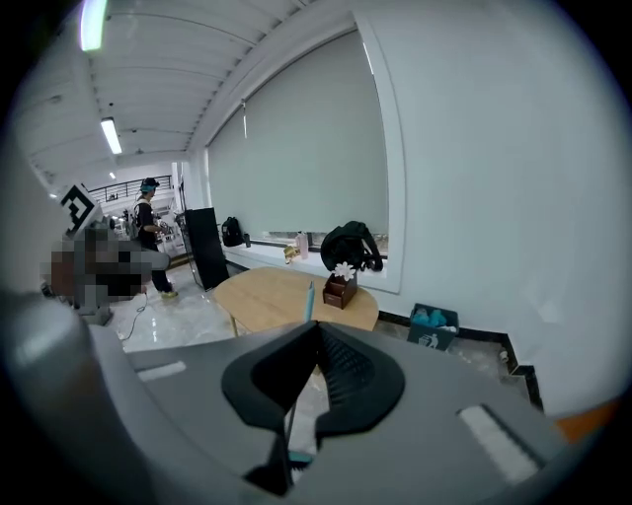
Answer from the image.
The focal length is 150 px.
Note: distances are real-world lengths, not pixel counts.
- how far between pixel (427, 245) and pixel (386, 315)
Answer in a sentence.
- A straight line from pixel (427, 245) to pixel (386, 315) would be 61.6cm long.
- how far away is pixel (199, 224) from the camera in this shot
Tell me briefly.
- Pixel (199, 224) lies at roughly 154.7cm from the camera.
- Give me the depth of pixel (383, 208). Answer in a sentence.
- Relative to the camera, pixel (383, 208) sits at a depth of 102.5cm.
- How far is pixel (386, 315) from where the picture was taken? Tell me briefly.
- The depth of pixel (386, 315) is 103.4cm.
